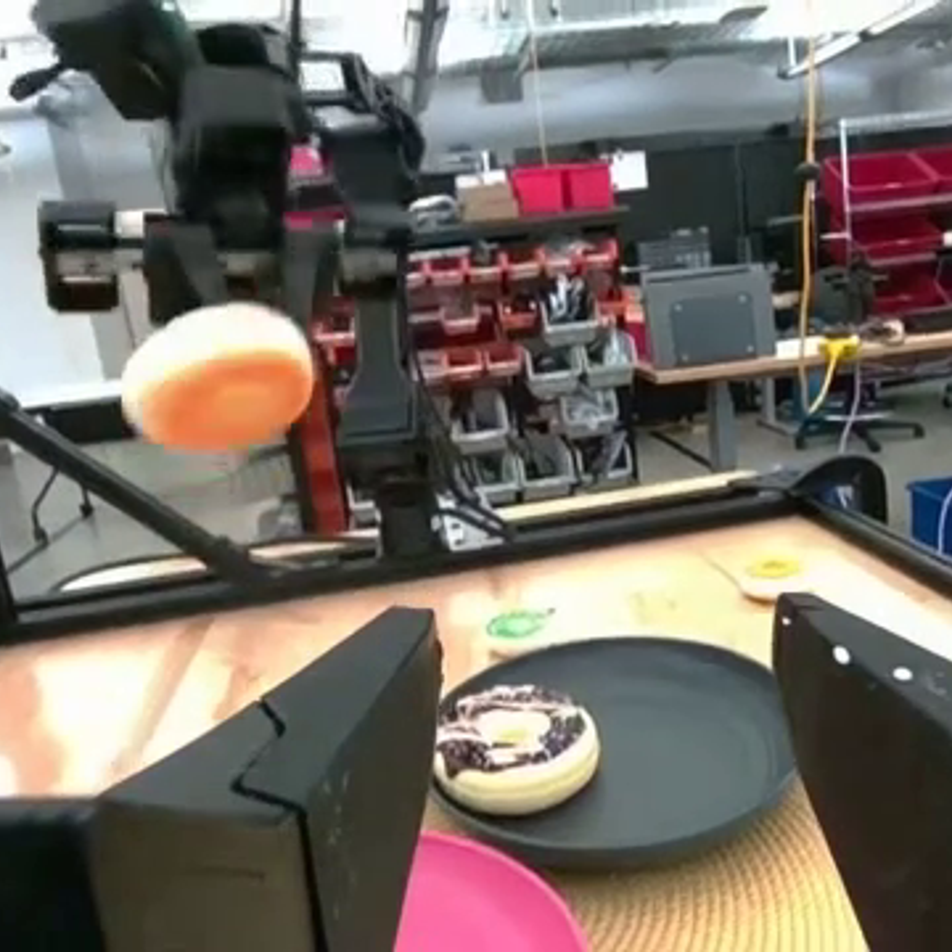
The arm must reach the orange donut at (220, 374), starting from the chocolate-iced donut at (514, 731); which direction across the image is that, left or right?

Left.

Which vertical edge of the picture, right or left, is furthest from the orange donut at (220, 374)?

Right.

